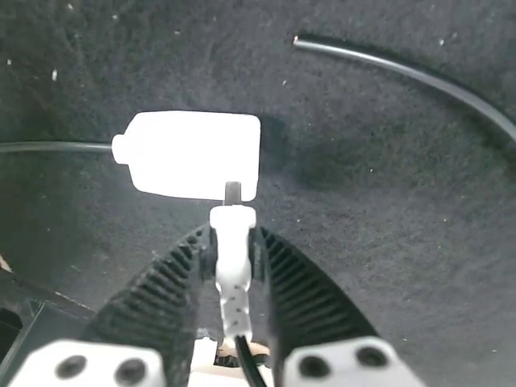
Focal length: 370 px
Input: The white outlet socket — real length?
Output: The longest measurement of the white outlet socket is around 5.3 centimetres.
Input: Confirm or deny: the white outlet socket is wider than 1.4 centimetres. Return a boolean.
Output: True
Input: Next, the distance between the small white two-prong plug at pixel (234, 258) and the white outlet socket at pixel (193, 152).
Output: Going straight from the small white two-prong plug to the white outlet socket covers 3.9 centimetres.
